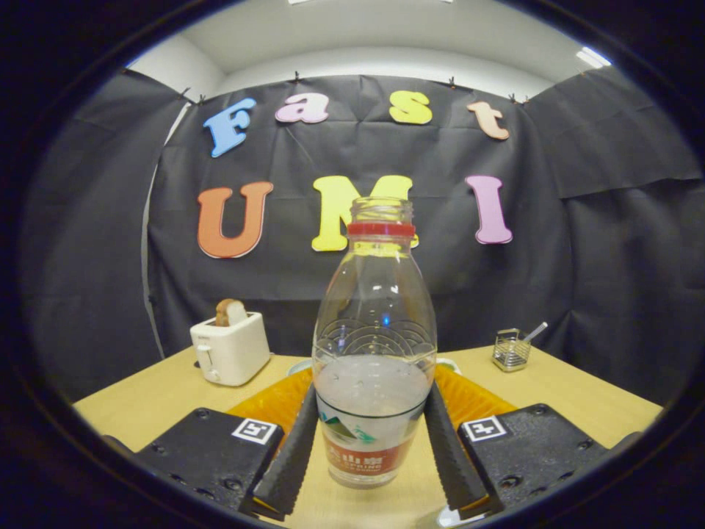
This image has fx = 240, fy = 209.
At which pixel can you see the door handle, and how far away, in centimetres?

I can't spot any door handle.

